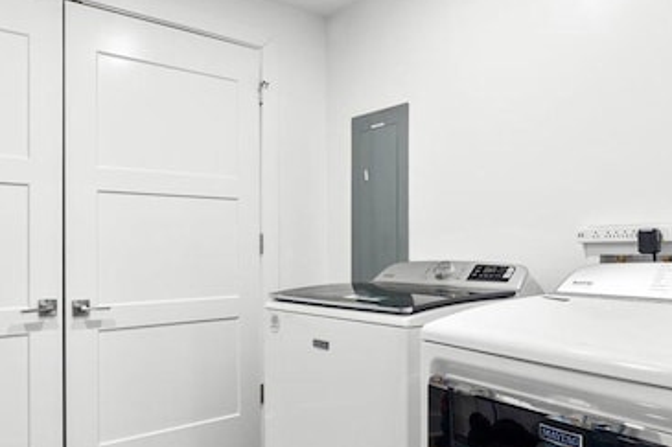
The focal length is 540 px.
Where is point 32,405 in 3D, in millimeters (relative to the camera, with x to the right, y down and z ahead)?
(-1192, 714, 2038)

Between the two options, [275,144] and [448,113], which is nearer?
[448,113]

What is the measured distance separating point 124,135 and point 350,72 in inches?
46.9

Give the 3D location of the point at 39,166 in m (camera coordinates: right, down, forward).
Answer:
(-1.17, -0.22, 2.09)

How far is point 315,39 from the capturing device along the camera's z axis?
2.99m

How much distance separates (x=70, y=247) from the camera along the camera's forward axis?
2147mm

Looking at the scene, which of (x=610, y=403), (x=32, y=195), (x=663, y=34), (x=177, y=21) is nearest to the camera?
(x=610, y=403)

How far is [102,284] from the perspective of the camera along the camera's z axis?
223 centimetres

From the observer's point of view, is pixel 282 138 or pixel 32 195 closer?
pixel 32 195

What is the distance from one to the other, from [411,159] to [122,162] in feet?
4.17

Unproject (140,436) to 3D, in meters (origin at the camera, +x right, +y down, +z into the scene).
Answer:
(-0.85, 0.93, 2.29)

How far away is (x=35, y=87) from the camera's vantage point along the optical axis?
2.10 metres

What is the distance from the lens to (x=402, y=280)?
2273mm

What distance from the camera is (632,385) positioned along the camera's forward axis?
95cm

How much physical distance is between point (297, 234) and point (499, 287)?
4.05ft

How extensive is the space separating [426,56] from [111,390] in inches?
78.0

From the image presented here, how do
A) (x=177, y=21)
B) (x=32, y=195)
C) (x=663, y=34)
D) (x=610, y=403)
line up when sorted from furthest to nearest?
(x=177, y=21), (x=32, y=195), (x=663, y=34), (x=610, y=403)

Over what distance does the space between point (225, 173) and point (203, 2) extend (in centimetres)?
80

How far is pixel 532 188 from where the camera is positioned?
2.04 metres

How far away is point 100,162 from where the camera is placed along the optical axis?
224 centimetres

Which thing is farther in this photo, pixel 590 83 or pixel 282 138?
pixel 282 138

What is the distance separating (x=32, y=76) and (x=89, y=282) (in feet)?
2.76

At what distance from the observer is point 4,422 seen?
1.98 m
